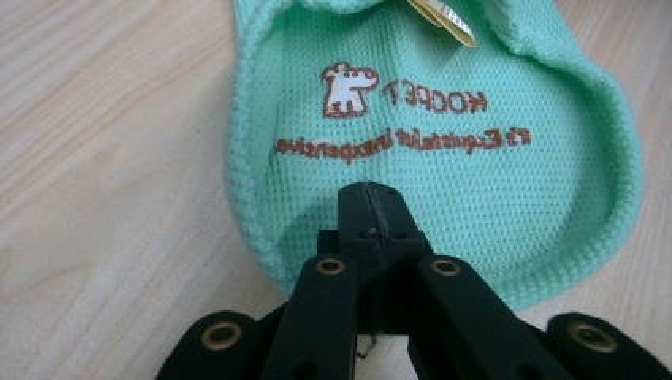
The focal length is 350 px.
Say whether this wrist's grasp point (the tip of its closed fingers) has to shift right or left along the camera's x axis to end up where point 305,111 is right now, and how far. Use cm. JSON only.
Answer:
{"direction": "left", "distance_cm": 1.9}

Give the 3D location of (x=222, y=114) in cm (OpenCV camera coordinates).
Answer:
(-4.0, -2.7, 12.2)

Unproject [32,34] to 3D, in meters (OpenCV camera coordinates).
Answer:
(-0.110, -0.057, 0.124)

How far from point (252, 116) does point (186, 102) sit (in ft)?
0.13

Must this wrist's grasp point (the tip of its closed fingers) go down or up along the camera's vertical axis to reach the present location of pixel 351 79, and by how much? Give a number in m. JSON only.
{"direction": "up", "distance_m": 0.046}

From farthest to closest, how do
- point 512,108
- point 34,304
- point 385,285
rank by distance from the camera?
point 512,108 > point 34,304 > point 385,285

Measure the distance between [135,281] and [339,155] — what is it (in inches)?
2.82

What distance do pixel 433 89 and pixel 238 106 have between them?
2.91 inches

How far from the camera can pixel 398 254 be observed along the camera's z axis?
2.93 inches

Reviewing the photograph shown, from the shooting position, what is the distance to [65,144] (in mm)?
113

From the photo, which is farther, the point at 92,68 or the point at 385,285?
the point at 92,68

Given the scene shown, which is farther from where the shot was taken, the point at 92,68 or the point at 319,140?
the point at 92,68

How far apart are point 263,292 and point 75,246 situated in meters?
0.06

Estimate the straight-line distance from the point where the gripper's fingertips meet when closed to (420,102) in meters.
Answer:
0.05

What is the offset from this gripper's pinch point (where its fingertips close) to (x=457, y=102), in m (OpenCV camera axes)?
(0.036, -0.041, 0.017)

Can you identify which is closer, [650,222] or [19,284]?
[19,284]

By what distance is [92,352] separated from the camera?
96 mm

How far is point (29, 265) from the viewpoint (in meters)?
0.10

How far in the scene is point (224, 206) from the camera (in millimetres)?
109

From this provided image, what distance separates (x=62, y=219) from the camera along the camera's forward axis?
4.15 inches

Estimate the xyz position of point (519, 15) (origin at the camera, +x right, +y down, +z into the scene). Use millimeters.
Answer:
(70, -68, 131)

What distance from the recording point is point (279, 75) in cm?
10.8

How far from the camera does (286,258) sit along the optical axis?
0.298 ft

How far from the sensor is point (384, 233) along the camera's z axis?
7.7 cm

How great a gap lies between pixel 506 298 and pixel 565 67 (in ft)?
0.29

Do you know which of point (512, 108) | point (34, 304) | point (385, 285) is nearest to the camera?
point (385, 285)

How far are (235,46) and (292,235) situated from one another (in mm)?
82
